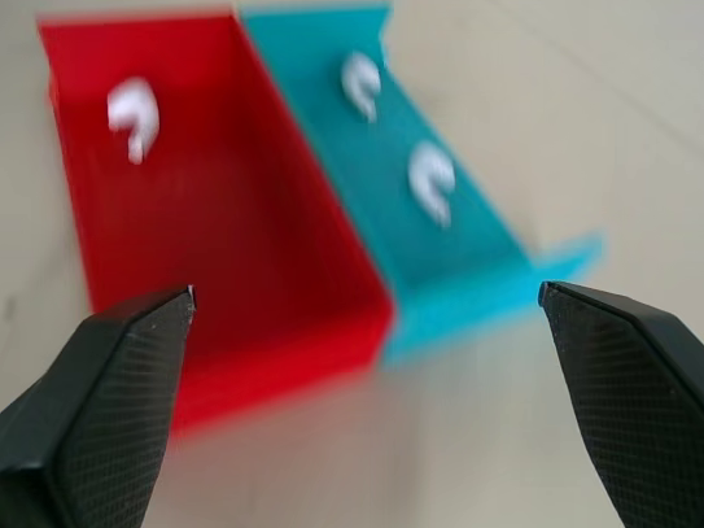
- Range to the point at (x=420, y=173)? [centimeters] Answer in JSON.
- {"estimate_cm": 20.8}
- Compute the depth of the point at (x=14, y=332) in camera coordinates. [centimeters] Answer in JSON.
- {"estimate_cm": 14.4}
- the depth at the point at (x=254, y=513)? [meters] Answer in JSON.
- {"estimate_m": 0.124}
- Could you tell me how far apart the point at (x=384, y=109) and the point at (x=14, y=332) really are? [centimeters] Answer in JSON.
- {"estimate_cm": 17.3}
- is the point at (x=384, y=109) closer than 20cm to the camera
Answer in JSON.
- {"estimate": false}
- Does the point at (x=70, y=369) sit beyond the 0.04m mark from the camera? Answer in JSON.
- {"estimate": true}
